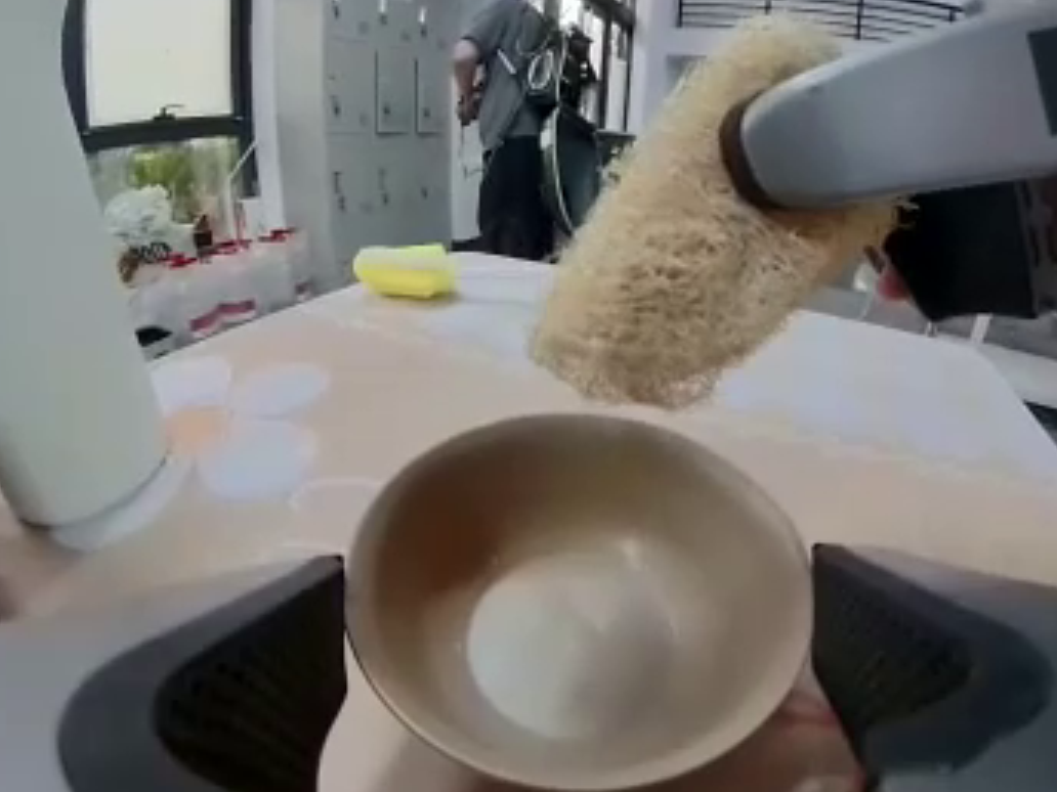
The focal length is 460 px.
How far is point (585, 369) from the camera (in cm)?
9.6
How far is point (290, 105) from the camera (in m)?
1.943
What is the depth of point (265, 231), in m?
2.208
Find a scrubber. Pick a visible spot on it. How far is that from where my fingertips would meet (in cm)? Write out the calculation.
Where the fingertips would meet: at (612, 544), depth ≈ 11.0 cm
Scrubber: at (683, 262), depth ≈ 8.9 cm
Forward = object depth − fingertip depth = 8.9 − 11.0 = -2.1 cm
Right of the fingertips ≈ 1.2 cm
Down from the fingertips ≈ -6.7 cm
Total distance = √(forward² + right² + down²) = √((-2.1)² + 1.2² + (-6.7)²) = 7.1 cm
